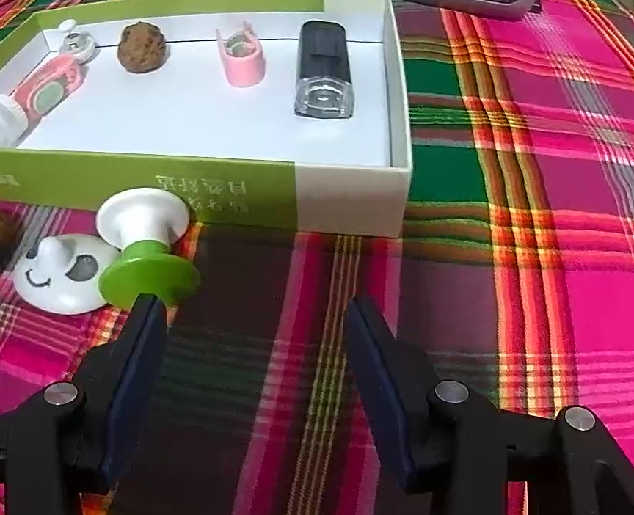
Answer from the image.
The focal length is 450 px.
Q1. I want to know how far the spot at pixel (237, 471) is from the spot at pixel (631, 101).
1: 96mm
2: 55mm
3: 289mm
4: 167mm
A1. 3

Q2. how far away is the spot at pixel (130, 279) from the camera in this shot
1: 132mm
2: 262mm
3: 522mm
A2. 1

Q3. What is the depth value of the spot at pixel (631, 101)?
1: 989mm
2: 106mm
3: 470mm
4: 223mm
A3. 4

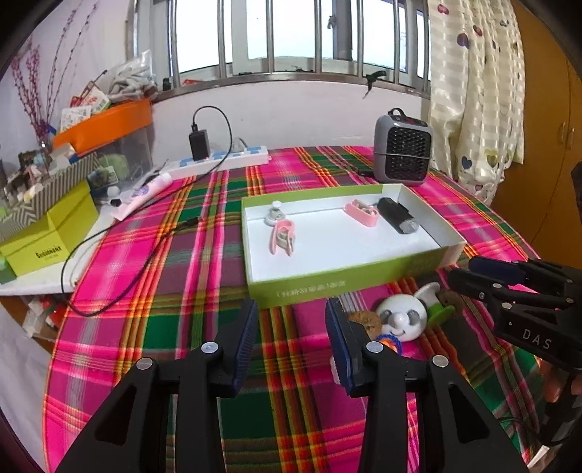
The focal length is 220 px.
Q4. I want to know how far the spot at pixel (363, 296) is from the spot at pixel (238, 360).
1: 151mm
2: 41mm
3: 98mm
4: 64mm
A4. 1

Q5. how far away is the spot at pixel (360, 307) from the camera in this shot
1: 103mm
2: 347mm
3: 189mm
A5. 3

Q6. What is the depth value of the spot at pixel (298, 317)?
1: 184mm
2: 131mm
3: 258mm
4: 94mm
A6. 1

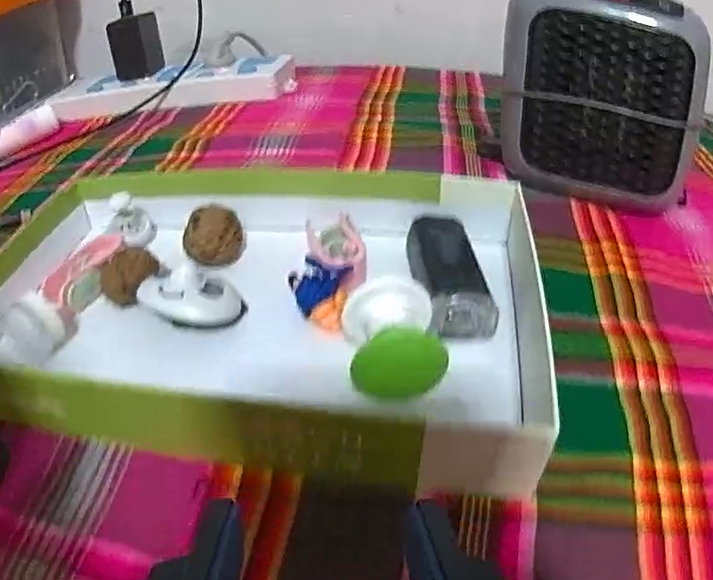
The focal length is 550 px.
Q7. I want to know how far the spot at pixel (120, 25) is from the spot at pixel (76, 192).
1: 273mm
2: 49mm
3: 87mm
4: 154mm
A7. 1

Q8. how far away is the spot at pixel (608, 86) from the camera in this shot
1: 260mm
2: 419mm
3: 162mm
4: 101mm
A8. 1

Q9. What is the depth value of the spot at pixel (635, 482)?
1: 687mm
2: 334mm
3: 162mm
A9. 3

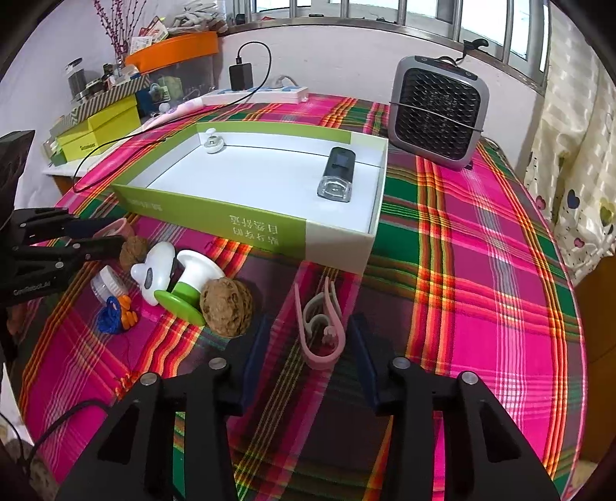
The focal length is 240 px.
Q10. I want to know how far the spot at pixel (411, 191) is from the spot at pixel (317, 315).
1: 260mm
2: 160mm
A10. 2

Q11. how far away is the spot at pixel (192, 345) from the camera in this shot
1: 116mm
2: 183mm
A11. 1

Q12. What is the depth value of the spot at pixel (219, 123)?
1: 242mm
2: 357mm
A12. 1

